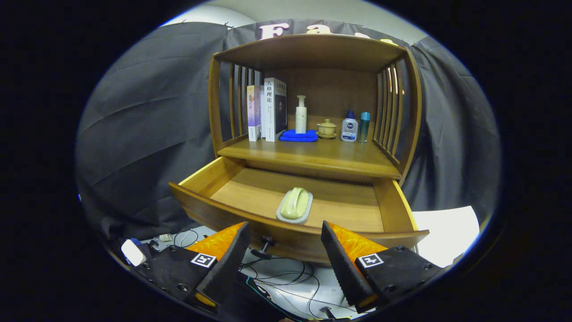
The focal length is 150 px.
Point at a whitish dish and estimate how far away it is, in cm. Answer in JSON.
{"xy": [294, 205], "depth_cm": 33.7}
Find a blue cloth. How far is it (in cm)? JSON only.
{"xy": [298, 136], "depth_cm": 51.1}
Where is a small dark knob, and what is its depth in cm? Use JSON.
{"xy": [267, 243], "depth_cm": 20.2}
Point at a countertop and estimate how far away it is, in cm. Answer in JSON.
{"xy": [312, 156], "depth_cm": 38.4}
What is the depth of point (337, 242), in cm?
9.7
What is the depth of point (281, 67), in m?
0.510
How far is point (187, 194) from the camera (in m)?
0.222
